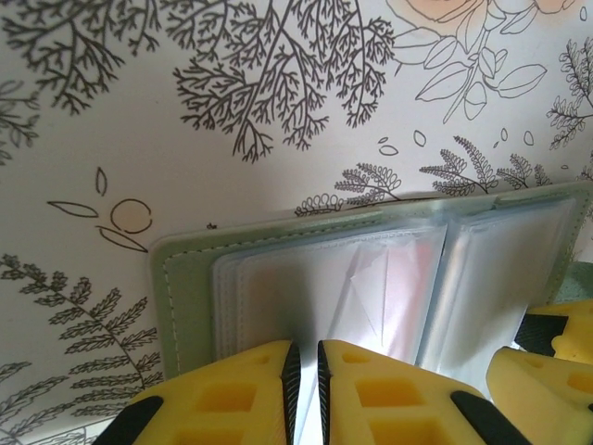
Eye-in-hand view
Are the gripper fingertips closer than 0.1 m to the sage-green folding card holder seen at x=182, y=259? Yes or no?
Yes
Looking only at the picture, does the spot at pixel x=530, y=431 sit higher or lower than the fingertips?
Lower
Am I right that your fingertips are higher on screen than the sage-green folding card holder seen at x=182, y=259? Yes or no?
No
